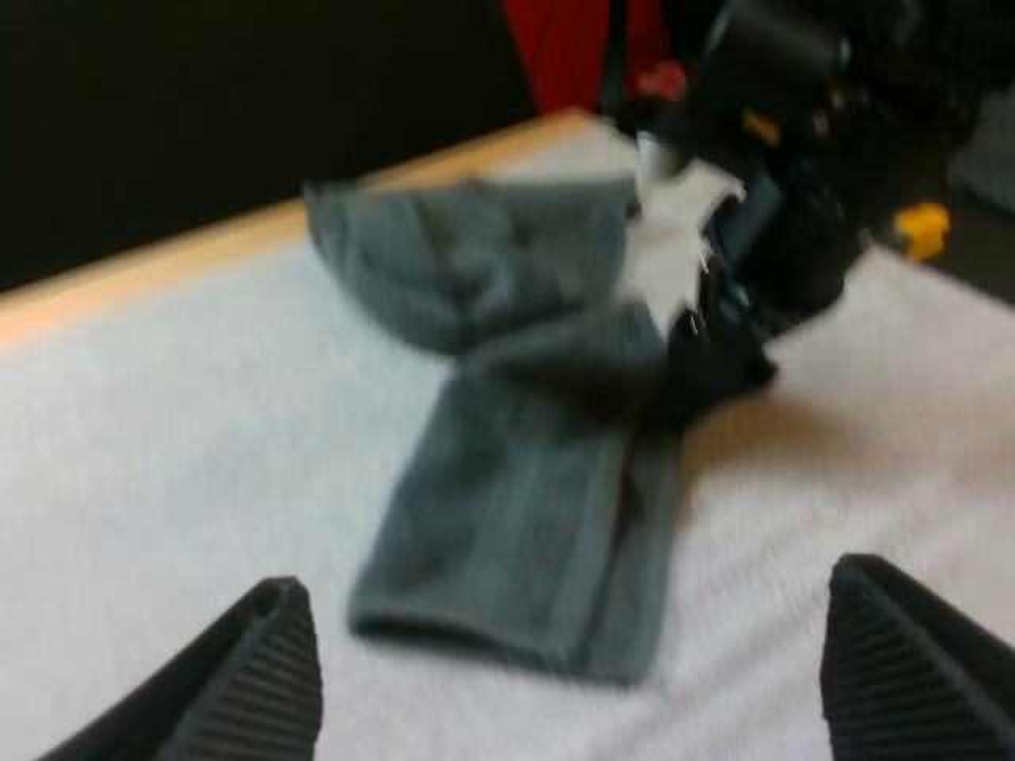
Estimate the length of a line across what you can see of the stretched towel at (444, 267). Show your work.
Actual span ≈ 21.4 cm
Endpoints: (333, 271), (623, 261)
Span in pixels = √((623 - 333)² + (271 - 261)²) = 290 px
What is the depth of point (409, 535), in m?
0.52
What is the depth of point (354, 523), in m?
0.52
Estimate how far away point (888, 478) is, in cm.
56.2
